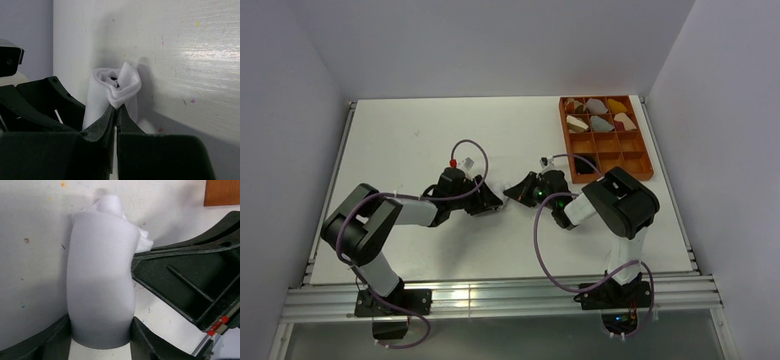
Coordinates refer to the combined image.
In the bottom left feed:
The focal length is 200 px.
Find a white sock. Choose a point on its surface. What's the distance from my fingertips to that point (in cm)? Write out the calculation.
Where the fingertips would meet: pixel (100, 319), depth ≈ 14.9 cm
White sock: pixel (100, 274), depth ≈ 12.6 cm
Ahead = object depth - fingertip depth = 12.6 - 14.9 = -2.3 cm
Right of the fingertips ≈ 0.0 cm
Down from the fingertips ≈ -3.1 cm
Total distance = sqrt(ahead^2 + right^2 + down^2) = sqrt((-2.3)^2 + 0.0^2 + (-3.1)^2) = 3.9 cm
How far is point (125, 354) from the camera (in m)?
0.230
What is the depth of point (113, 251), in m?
0.125
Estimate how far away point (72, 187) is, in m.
0.130
